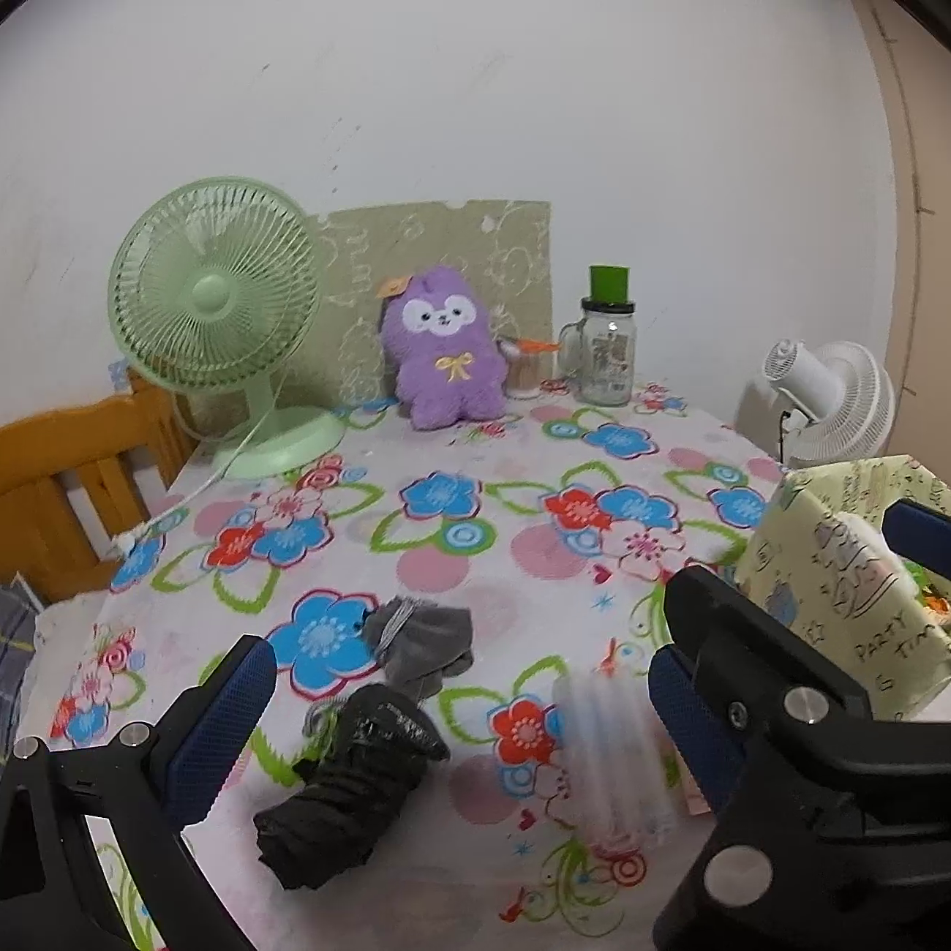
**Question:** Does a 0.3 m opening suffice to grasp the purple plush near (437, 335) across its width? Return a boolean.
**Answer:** true

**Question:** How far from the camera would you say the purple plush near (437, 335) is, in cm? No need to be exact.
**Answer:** The depth is 51 cm.

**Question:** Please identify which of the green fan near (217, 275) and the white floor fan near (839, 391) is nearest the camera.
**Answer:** Closer: the green fan

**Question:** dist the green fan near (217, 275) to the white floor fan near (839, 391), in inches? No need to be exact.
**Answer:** Estimated: 37 in.

